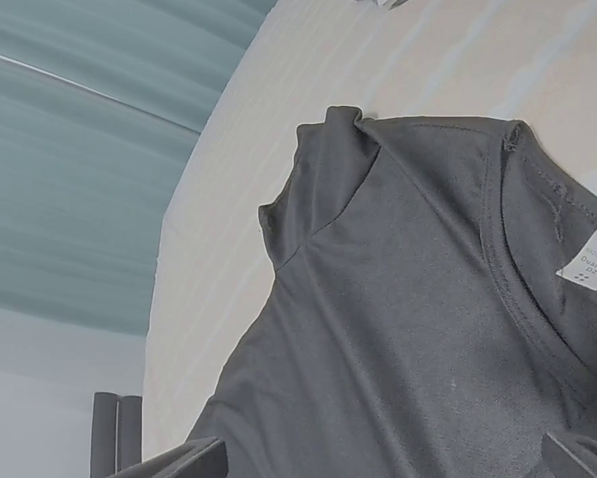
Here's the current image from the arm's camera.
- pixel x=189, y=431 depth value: 50 centimeters
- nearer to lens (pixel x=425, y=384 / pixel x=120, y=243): Pixel x=425, y=384
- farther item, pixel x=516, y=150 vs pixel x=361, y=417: Pixel x=361, y=417
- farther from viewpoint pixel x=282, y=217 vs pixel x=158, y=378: Pixel x=158, y=378
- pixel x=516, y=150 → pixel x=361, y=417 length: 18 centimeters
